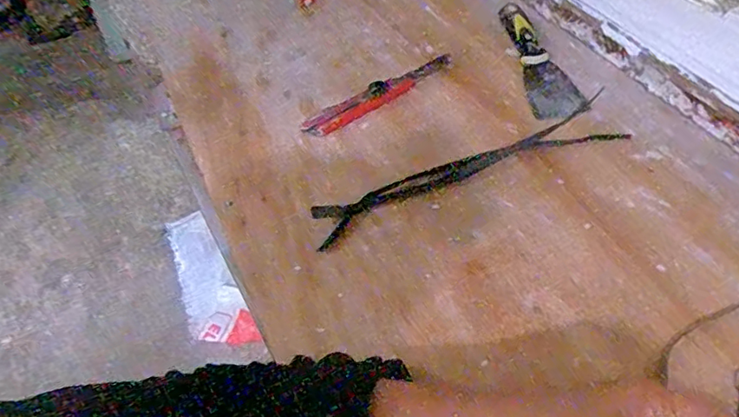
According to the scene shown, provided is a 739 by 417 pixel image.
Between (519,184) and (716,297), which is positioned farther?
(519,184)

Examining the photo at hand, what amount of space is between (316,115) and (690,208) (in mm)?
370

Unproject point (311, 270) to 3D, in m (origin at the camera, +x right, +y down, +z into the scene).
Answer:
(-0.050, 0.053, 0.474)

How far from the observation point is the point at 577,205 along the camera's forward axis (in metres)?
0.496

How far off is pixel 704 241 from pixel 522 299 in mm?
165

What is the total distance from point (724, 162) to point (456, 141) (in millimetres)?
248

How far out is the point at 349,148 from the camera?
21.88 inches

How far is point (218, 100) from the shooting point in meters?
0.678

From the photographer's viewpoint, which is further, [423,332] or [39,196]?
[39,196]

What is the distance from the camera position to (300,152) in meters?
0.564

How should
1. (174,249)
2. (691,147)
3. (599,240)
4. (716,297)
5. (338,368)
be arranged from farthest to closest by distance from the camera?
(174,249) → (691,147) → (599,240) → (716,297) → (338,368)

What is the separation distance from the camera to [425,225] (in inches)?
19.50

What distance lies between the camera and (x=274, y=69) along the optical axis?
2.139ft

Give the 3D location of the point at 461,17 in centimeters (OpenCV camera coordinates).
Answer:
(11.7, -24.4, 70.4)

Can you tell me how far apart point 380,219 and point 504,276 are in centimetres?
12.0

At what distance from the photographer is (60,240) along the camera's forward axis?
1571 millimetres

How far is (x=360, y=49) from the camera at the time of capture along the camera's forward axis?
66.7 cm

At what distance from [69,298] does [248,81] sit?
1.170m

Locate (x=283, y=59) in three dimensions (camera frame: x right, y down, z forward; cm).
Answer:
(-10.4, -17.9, 66.2)

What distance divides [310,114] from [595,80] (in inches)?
12.61

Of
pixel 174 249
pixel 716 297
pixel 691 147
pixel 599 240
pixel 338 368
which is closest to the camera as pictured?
pixel 338 368

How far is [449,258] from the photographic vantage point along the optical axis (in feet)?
1.548

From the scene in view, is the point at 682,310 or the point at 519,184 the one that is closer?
the point at 682,310
